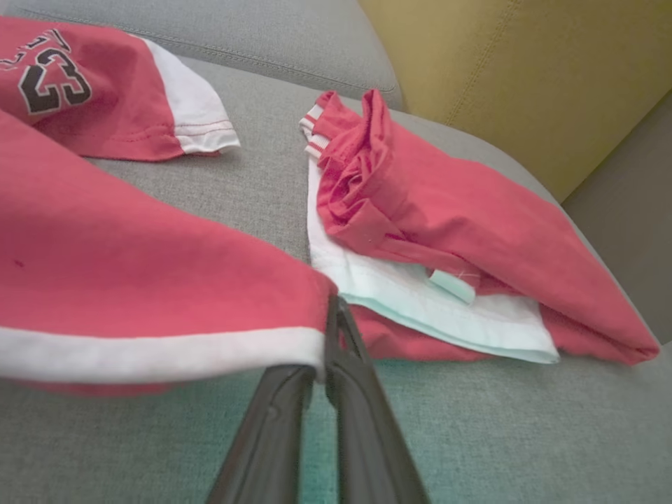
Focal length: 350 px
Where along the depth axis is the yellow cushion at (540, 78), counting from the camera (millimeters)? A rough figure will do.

465 mm.

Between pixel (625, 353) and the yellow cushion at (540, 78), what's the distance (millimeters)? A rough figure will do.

399 mm.

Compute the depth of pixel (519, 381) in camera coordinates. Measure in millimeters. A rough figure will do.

167 mm.

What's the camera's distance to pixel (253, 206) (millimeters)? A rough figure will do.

184 mm.

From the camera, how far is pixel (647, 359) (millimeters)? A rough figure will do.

200 mm.

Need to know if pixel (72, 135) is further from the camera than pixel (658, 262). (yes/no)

No.

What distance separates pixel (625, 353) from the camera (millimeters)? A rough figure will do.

196 mm.

